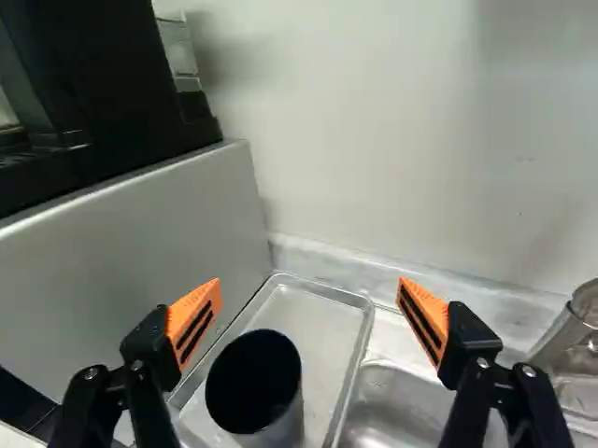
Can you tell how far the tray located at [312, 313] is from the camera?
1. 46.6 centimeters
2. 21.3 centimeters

1

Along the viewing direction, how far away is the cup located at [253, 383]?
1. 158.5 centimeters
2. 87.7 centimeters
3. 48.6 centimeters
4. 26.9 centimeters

4

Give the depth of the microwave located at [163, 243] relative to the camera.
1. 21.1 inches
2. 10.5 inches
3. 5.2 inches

2

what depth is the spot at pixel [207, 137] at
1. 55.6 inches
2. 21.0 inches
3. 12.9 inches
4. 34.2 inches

3

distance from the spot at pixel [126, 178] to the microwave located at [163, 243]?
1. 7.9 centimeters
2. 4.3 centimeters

1

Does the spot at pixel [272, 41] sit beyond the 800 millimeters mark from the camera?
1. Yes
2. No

2

